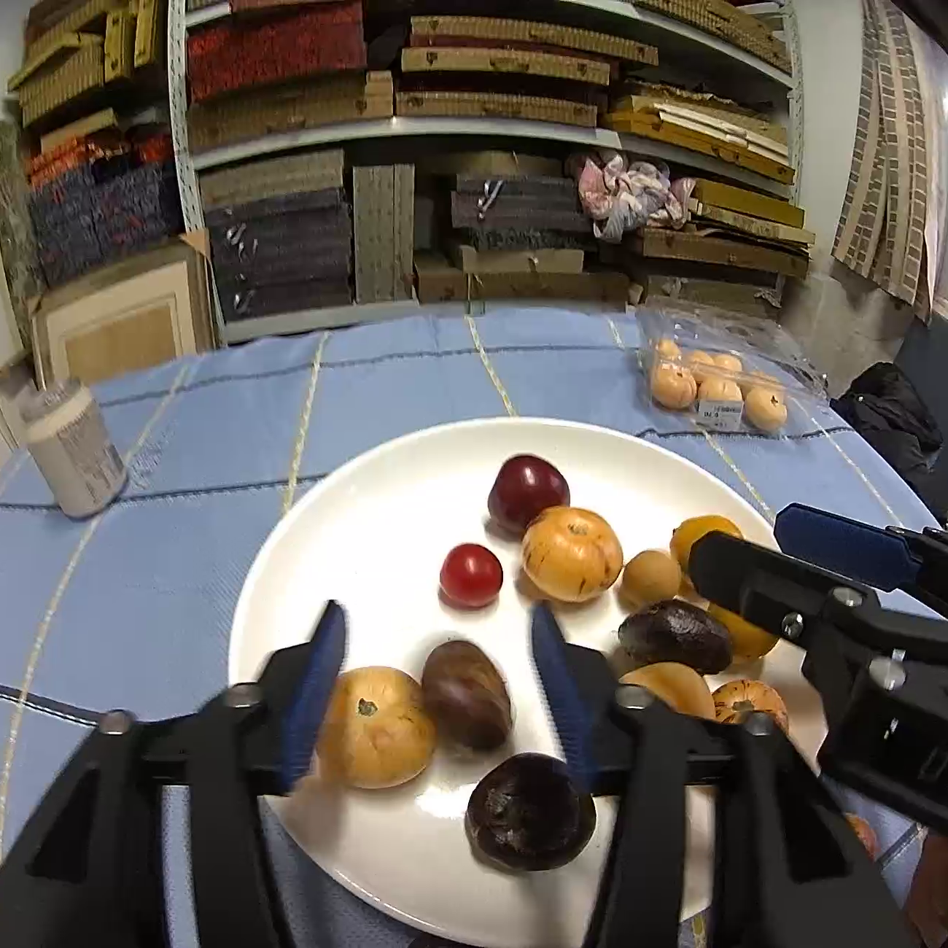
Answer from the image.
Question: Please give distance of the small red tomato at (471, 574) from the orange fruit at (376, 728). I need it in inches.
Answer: ~3.1 inches

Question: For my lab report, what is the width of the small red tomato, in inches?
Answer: ~1.1 inches

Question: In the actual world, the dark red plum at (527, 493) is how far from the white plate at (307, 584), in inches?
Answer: ~4.3 inches

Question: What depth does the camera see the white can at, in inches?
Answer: ~9.0 inches

